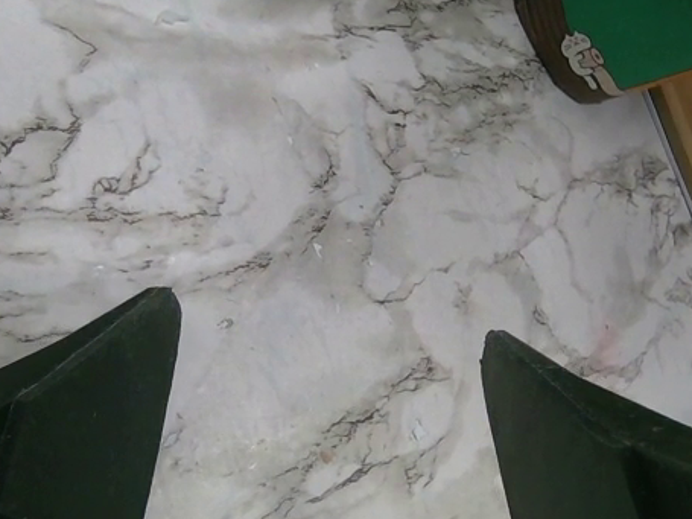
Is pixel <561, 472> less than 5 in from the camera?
yes
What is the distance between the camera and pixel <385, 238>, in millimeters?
~270 mm
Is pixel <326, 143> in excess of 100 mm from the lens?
yes
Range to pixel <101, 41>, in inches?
~8 in
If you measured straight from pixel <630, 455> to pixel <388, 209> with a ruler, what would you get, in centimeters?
~21 cm
